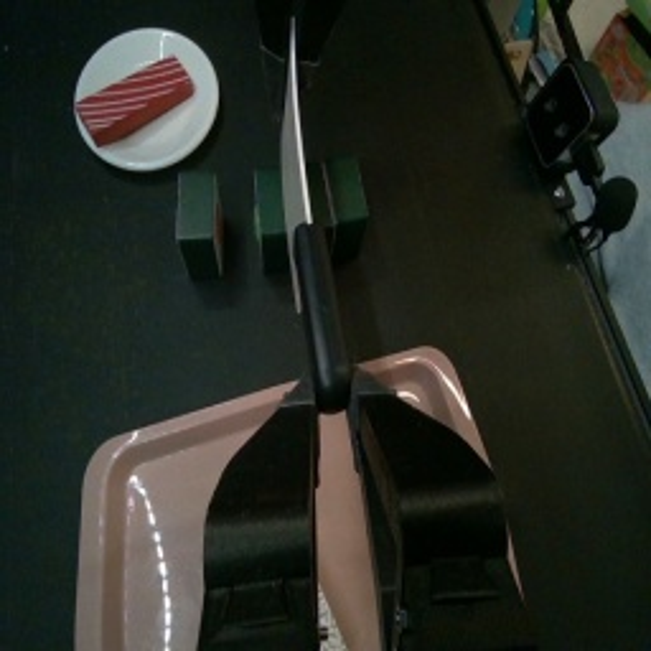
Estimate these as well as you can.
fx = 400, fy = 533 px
Input: What's the straight distance from the pink tray at (x=153, y=484) over to the point at (x=438, y=326) (cm)? Tell me briefly.
Output: 18.4 centimeters
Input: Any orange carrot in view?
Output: no
